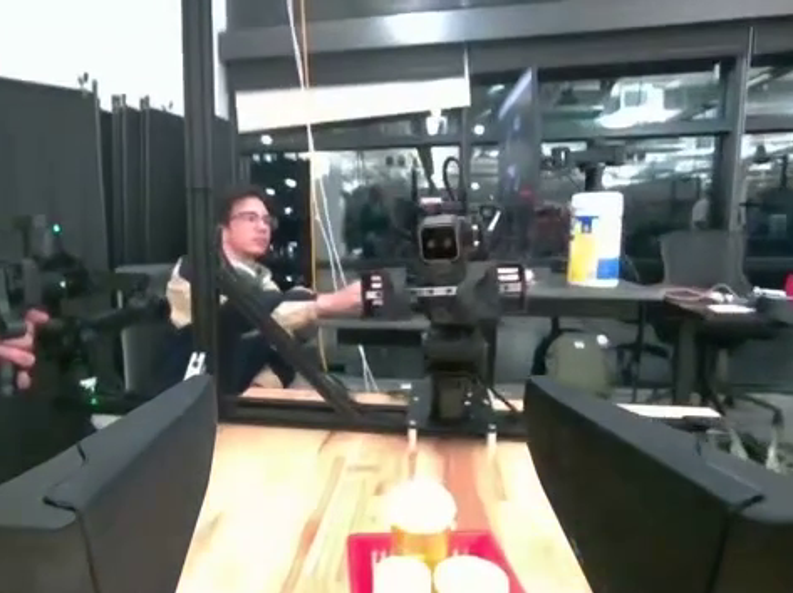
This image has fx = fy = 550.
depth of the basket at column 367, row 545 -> 417 millimeters, roughly.
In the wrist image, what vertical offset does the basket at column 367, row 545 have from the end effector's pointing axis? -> Roughly 265 millimeters down.
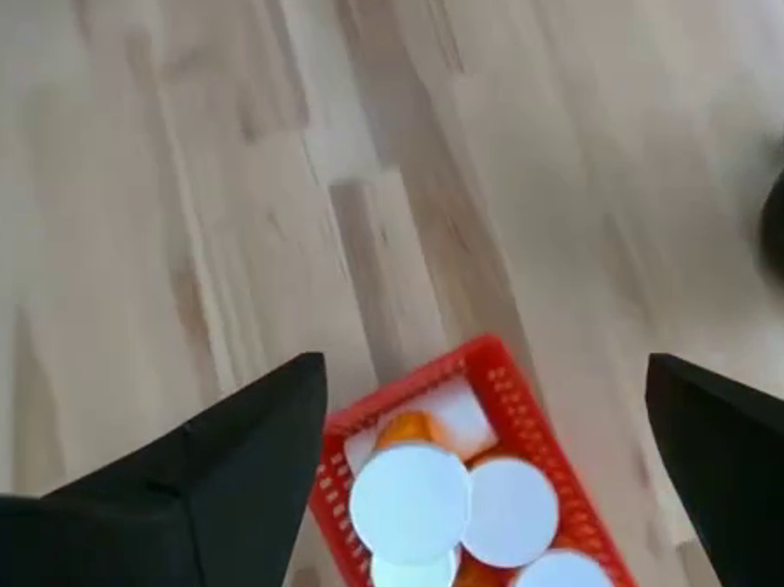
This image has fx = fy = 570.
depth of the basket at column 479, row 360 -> 277 millimeters, roughly.
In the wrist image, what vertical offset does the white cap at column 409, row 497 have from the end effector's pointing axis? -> Roughly 93 millimeters down.
